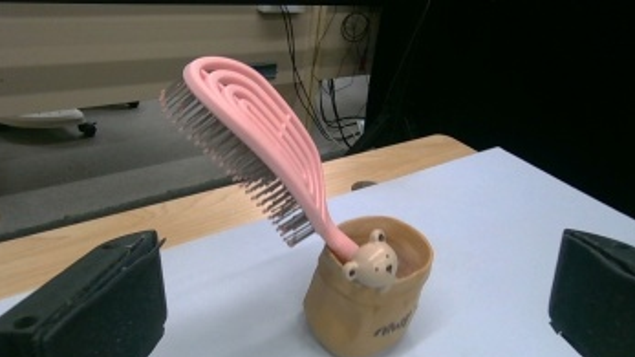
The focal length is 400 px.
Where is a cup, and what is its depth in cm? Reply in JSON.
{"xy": [359, 315], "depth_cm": 25.8}
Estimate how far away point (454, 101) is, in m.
1.528
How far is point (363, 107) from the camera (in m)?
2.078
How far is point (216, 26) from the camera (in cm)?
132.2
